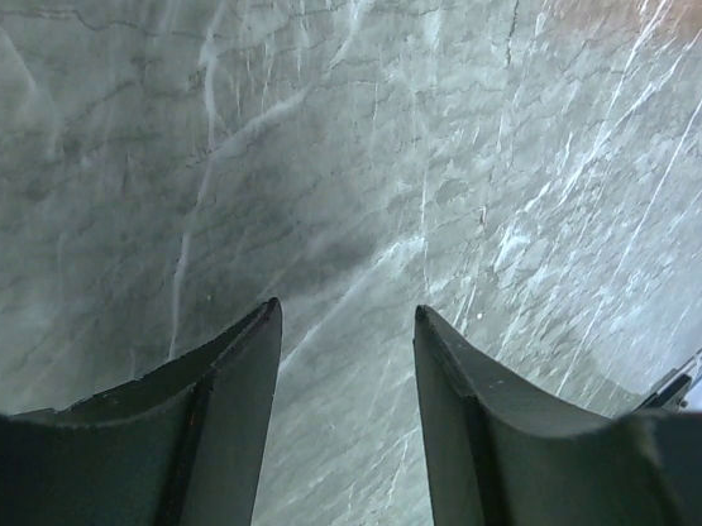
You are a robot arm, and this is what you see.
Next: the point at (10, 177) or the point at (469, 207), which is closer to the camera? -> point at (10, 177)
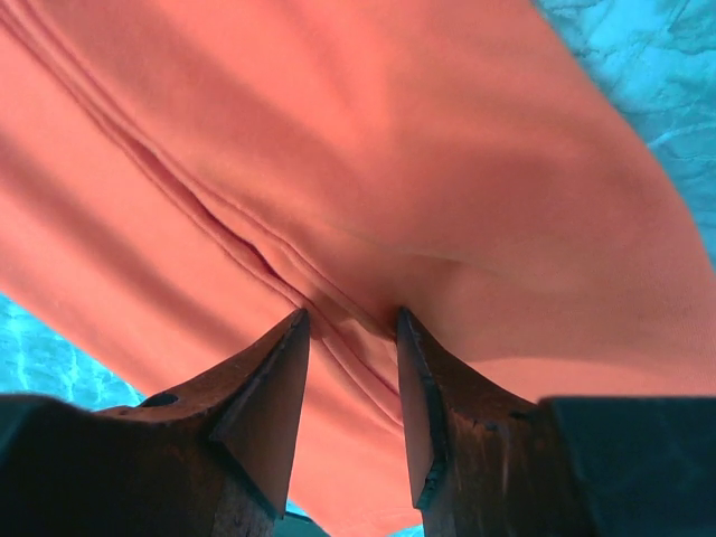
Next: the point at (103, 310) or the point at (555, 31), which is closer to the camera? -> point at (555, 31)
